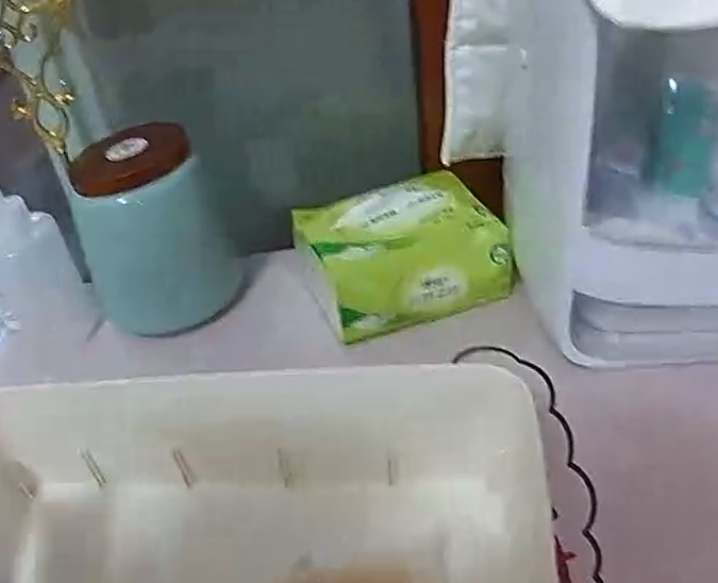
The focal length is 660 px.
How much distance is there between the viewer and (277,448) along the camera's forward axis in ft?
1.120

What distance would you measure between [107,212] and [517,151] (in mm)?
271

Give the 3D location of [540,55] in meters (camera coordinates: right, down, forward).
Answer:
(0.099, -0.136, 0.338)

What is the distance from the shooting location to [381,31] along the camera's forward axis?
0.486 metres

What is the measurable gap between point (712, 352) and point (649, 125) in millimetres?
176

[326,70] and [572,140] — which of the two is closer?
[572,140]

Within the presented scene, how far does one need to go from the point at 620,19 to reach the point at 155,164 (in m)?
0.301

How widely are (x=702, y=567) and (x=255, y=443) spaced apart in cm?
25.7

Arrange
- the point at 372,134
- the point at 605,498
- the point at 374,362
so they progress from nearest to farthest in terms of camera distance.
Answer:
the point at 605,498
the point at 374,362
the point at 372,134

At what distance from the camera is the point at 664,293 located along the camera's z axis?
34.6 cm

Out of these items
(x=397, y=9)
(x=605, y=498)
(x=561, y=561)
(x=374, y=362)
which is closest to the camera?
(x=561, y=561)

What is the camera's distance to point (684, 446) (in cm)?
36.1

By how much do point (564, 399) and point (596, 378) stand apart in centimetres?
3.2

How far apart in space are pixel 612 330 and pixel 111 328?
1.222ft

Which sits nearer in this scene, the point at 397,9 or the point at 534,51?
the point at 534,51

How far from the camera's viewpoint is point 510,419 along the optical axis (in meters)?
0.298

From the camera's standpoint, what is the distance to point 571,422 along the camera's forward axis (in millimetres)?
382

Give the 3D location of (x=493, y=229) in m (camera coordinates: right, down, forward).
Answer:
(0.091, -0.045, 0.443)

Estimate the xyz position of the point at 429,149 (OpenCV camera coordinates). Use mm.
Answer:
(58, -121, 539)

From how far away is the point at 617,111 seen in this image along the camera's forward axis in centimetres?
30.6

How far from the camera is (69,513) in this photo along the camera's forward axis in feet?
1.166

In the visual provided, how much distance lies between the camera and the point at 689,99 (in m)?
0.318

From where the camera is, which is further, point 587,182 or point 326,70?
point 326,70
